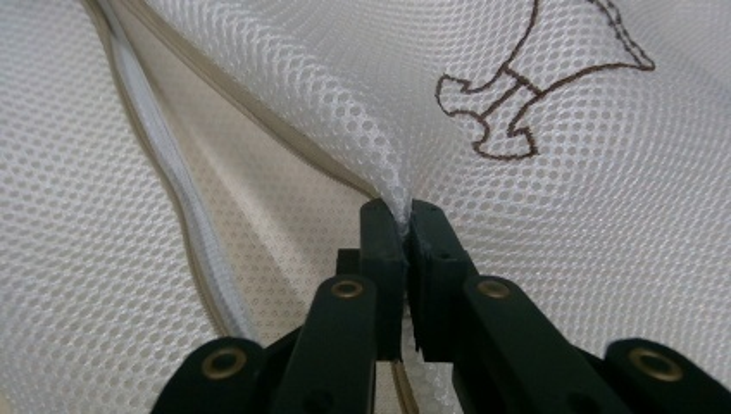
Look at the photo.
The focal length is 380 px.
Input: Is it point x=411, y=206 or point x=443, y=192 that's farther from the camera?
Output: point x=443, y=192
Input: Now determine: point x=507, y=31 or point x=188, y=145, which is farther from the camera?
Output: point x=507, y=31
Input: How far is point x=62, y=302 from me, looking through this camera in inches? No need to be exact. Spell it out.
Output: four inches
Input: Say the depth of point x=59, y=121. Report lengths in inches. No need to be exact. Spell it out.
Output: five inches
